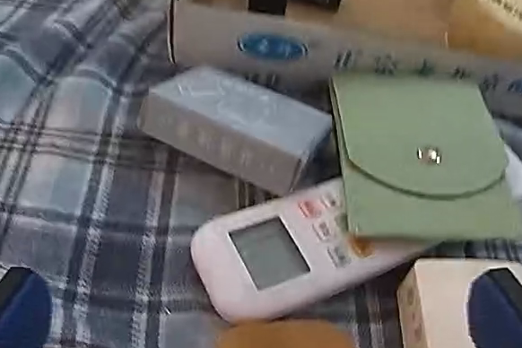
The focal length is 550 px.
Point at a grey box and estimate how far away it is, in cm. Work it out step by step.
Position in the image: (234, 124)
Edge pixels: (152, 87), (312, 160)
Size in the image = sqrt((312 - 152)**2 + (160 - 87)**2) = 176 px
Real size ~ 6.7 cm
Distance from the camera = focal length * real size / size in the image = 550 * 6.7 / 176 = 20.9 cm
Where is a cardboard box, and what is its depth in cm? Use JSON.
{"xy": [261, 50], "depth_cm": 25.0}
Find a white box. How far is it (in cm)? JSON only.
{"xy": [431, 339], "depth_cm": 15.8}
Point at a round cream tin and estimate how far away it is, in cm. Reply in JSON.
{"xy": [517, 16], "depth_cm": 25.6}
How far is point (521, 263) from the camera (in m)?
0.209
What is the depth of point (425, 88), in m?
0.241
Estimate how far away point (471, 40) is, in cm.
26.7
